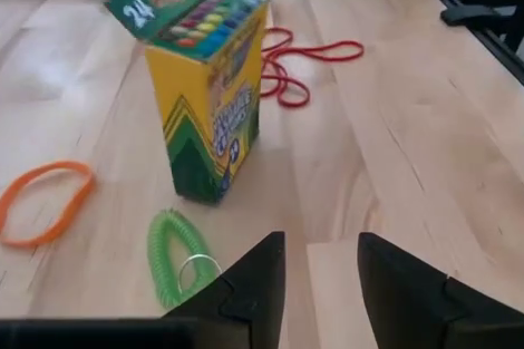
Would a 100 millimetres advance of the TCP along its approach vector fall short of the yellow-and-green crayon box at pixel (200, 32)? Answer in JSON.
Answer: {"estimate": false}
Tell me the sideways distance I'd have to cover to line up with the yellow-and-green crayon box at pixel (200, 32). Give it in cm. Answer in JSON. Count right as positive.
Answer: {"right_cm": -5}
